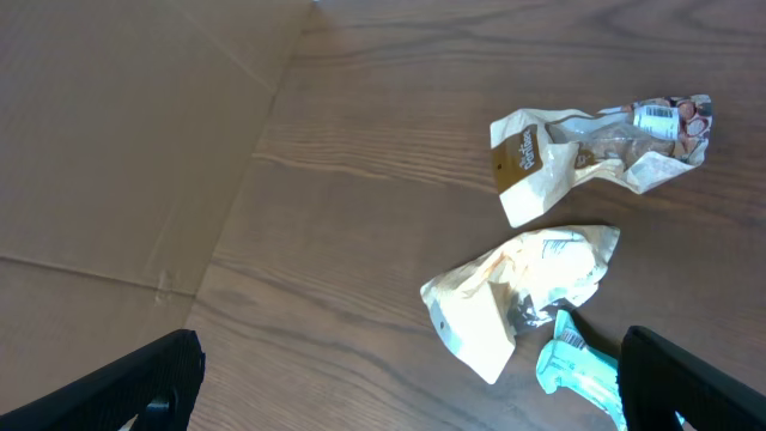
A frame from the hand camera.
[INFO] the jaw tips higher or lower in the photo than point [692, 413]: higher
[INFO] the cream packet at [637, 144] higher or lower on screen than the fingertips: higher
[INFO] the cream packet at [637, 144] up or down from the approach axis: down
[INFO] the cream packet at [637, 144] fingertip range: 0.39 meters
